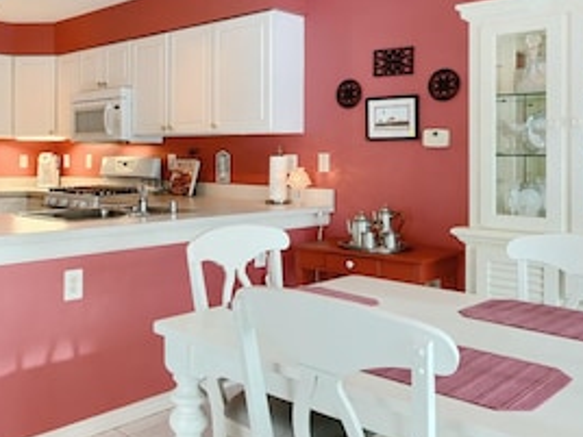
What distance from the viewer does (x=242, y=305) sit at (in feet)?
4.49

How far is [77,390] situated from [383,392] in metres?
1.83

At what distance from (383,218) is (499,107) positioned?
2.68 ft

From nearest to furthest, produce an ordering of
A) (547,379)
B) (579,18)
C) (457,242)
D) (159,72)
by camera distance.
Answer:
(547,379) → (579,18) → (457,242) → (159,72)

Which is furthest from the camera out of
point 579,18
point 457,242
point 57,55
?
point 57,55

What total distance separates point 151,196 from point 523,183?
258 cm

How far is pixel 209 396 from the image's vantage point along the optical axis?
78.7 inches

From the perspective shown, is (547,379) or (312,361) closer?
(312,361)

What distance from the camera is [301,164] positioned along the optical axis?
4098 mm

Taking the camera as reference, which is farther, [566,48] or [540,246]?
[566,48]

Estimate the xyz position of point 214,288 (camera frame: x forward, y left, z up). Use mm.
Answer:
(3488, 424, -361)

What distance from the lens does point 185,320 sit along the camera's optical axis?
1.84 m

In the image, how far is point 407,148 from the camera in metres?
3.65

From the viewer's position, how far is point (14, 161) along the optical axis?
18.4 feet

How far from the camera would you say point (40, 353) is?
8.64 ft

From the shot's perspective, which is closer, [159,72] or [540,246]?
[540,246]

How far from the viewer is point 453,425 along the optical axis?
1.30 m

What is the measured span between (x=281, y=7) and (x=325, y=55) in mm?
393

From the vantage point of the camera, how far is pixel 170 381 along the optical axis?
320cm

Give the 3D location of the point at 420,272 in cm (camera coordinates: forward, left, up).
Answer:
(327, -59, -24)

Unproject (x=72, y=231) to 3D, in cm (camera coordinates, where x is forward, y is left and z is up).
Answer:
(263, 92, -5)

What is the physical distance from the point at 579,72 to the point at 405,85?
3.16 ft

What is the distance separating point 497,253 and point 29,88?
4.04 meters
